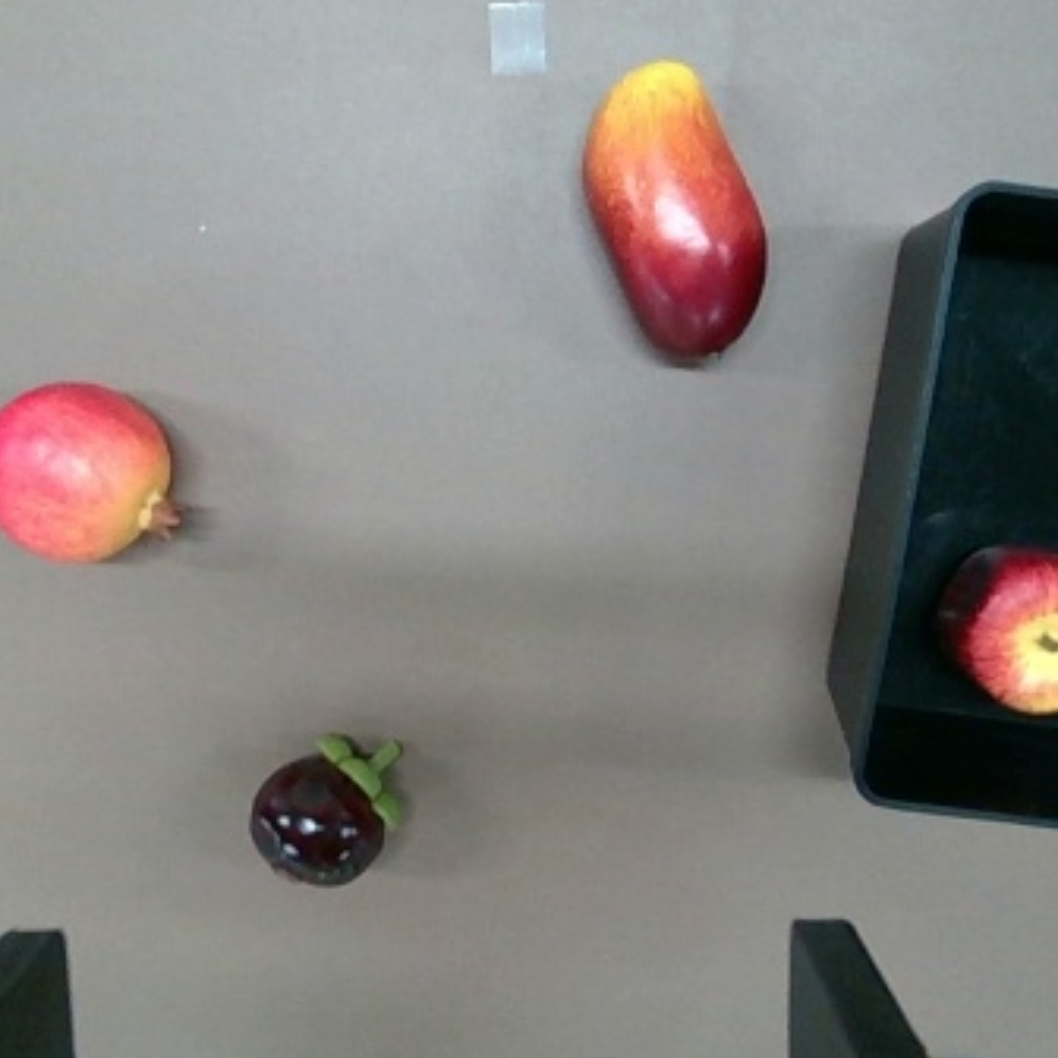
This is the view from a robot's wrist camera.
Tell me how wide the fruit group at (675, 212) is. I need it in cm. Return JSON.
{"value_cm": 6.2}
distance from camera to the fruit group at (675, 212) (cm)? Return JSON.
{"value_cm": 48.4}
Estimate depth: the apple at (1024, 621). I need it in cm. Return JSON.
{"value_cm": 49.8}
